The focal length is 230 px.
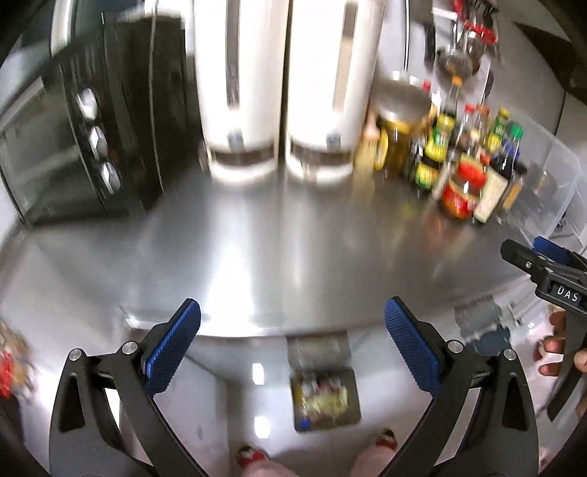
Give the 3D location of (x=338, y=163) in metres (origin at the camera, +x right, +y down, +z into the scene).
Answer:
(0.091, -0.150, 0.438)

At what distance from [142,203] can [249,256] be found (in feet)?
0.71

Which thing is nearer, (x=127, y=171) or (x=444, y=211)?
(x=127, y=171)

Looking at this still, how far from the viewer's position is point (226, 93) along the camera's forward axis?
29.1 cm

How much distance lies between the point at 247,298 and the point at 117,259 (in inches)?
8.75

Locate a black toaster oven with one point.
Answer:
(92,139)

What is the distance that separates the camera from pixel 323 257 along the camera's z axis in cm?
30.9

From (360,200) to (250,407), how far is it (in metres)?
0.88

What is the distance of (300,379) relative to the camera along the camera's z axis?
0.68m

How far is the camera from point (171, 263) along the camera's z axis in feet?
0.93

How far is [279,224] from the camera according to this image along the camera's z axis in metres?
0.35

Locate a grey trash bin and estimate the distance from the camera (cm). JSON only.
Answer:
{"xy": [325, 400], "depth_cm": 62.3}

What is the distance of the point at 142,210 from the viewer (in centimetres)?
32.8

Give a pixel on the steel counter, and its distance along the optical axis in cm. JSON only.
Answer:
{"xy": [257, 239], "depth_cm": 32.4}

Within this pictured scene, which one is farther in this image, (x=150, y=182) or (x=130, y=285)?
(x=150, y=182)

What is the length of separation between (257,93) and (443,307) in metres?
0.43

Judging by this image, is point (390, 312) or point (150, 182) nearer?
point (390, 312)

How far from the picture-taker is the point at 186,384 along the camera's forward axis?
0.39 m

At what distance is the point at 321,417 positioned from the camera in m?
0.57

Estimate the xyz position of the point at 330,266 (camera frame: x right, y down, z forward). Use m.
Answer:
(0.049, 0.039, 0.300)
